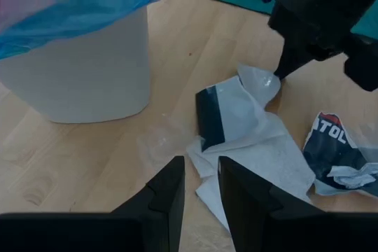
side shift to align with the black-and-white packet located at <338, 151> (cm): right by 16.8
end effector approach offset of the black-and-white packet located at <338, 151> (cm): 13.7
